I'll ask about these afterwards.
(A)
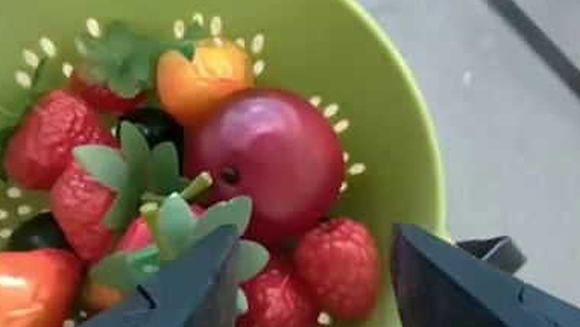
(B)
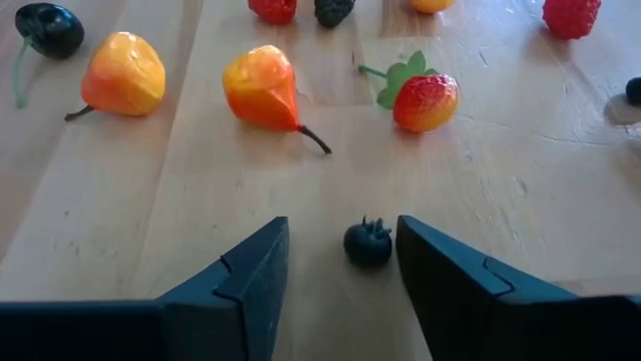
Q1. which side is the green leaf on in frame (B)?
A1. right

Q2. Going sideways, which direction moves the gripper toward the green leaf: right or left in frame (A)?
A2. left

